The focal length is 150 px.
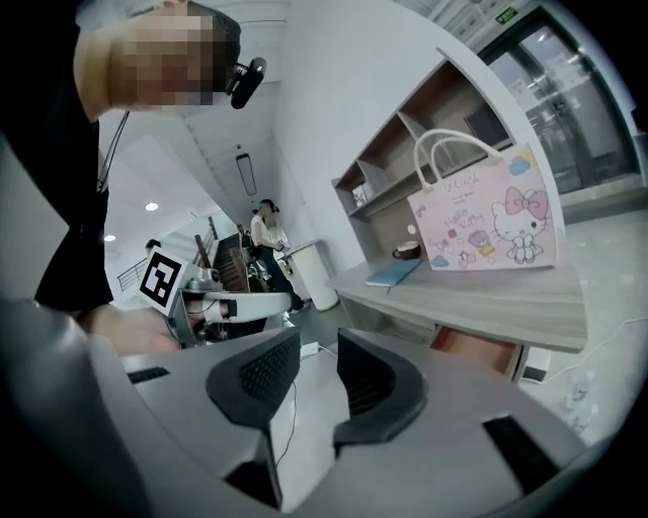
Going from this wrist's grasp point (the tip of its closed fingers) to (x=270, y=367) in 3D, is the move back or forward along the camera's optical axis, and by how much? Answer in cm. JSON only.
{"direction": "back", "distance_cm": 3.3}

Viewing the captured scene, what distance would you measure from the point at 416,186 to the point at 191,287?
79.3 centimetres

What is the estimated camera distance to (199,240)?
4.160 meters

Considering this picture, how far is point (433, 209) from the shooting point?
35.5 cm

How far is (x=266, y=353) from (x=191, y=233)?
5527 millimetres

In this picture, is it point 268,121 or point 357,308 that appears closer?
point 357,308

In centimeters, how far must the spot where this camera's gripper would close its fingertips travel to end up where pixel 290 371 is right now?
3.7

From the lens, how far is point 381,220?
2.925 ft

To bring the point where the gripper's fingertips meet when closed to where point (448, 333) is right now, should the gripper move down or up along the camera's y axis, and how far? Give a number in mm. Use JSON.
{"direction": "down", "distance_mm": 140}

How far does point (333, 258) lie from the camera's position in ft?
6.103

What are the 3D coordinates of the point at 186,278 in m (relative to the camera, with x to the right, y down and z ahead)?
(-0.163, 0.028, 0.147)

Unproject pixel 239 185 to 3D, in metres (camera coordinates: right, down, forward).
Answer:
(-1.766, -1.480, 2.853)

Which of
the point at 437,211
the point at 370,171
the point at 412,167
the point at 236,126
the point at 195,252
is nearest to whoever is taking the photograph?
the point at 437,211

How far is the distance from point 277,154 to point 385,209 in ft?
7.055

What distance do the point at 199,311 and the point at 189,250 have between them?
476.1cm

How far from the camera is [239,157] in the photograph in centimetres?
176.4

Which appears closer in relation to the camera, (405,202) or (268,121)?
(405,202)

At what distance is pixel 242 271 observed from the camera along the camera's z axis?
2.531m

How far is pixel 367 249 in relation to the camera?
98.1 centimetres

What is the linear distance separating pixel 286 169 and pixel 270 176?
4.110 ft

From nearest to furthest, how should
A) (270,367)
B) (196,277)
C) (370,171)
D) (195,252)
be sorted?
(270,367) → (196,277) → (370,171) → (195,252)

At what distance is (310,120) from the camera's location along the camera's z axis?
1.058m

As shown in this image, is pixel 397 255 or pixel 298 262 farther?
pixel 298 262

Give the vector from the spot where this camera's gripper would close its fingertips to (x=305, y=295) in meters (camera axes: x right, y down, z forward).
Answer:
(-0.250, 0.552, 2.102)

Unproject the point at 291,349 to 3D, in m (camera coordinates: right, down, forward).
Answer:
(-0.022, 0.066, 0.096)

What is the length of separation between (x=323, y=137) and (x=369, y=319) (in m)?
1.382

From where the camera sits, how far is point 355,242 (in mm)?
1282
